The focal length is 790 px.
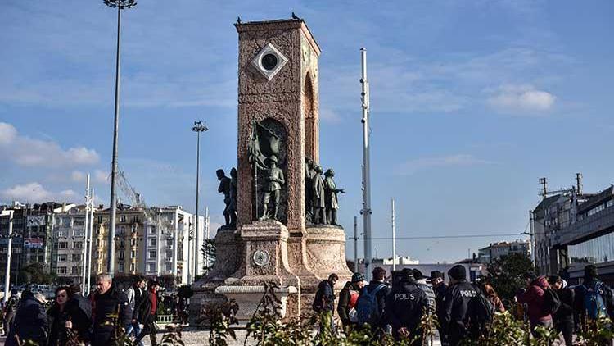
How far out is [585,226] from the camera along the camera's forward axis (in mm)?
66688

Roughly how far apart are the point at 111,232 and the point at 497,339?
2093 cm

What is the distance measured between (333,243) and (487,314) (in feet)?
39.6

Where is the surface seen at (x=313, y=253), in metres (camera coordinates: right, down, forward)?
(0.16, 2.06, 20.28)

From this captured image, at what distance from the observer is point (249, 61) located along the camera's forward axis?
67.6 feet

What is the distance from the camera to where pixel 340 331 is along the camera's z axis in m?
7.62

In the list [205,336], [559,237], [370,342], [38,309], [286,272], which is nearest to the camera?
[370,342]

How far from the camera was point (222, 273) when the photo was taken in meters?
20.1

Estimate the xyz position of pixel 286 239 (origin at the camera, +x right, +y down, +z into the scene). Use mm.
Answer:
(-515, 1647, 19609)

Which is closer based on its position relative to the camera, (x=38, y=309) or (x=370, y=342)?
(x=370, y=342)

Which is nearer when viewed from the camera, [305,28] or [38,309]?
[38,309]

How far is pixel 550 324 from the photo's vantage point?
1138 cm

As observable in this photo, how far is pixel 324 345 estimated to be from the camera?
659 centimetres

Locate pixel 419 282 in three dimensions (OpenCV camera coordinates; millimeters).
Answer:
(1470, 1427, 10375)

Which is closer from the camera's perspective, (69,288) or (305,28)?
(69,288)

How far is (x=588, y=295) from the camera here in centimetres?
1171

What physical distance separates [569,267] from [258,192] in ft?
196

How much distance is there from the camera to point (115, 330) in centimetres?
645

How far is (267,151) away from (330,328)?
13.6 m

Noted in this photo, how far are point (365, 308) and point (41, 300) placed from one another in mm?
4191

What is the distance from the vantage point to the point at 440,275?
12.5 m

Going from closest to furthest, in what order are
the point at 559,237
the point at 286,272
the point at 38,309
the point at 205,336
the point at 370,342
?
the point at 370,342
the point at 38,309
the point at 205,336
the point at 286,272
the point at 559,237

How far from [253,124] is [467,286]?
12.2 m
